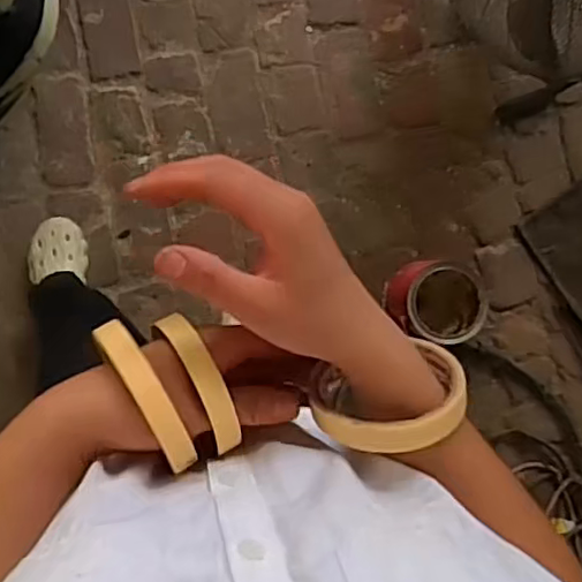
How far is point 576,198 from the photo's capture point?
1.704 metres

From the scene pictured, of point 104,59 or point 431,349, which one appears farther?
point 104,59

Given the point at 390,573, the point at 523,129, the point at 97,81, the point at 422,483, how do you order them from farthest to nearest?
the point at 523,129
the point at 97,81
the point at 422,483
the point at 390,573

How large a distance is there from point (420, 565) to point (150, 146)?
1225 millimetres

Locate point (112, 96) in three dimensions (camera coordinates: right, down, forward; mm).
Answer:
(-363, -396, 1363)

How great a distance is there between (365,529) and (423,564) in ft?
0.091

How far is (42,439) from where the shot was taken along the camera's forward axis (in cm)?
36.9

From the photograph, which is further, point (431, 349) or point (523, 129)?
point (523, 129)

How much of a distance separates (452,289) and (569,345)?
1.003 ft

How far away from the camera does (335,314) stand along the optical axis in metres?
0.373

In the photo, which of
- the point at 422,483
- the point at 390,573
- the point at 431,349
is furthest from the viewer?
the point at 431,349

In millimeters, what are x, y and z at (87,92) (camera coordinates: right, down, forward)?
(-413, -402, 1355)

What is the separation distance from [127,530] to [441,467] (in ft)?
0.560

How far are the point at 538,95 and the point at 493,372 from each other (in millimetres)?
585

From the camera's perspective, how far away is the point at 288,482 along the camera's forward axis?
0.368 meters

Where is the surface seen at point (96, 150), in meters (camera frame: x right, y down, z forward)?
(-0.401, -0.290, 1.389)

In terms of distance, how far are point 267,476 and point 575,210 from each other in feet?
5.011

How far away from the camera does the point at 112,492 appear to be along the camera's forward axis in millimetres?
345

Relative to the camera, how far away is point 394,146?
146.9cm

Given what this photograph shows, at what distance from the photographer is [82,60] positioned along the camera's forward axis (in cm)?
136.9

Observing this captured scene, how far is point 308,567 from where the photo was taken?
289 millimetres

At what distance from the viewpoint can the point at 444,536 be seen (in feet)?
1.035
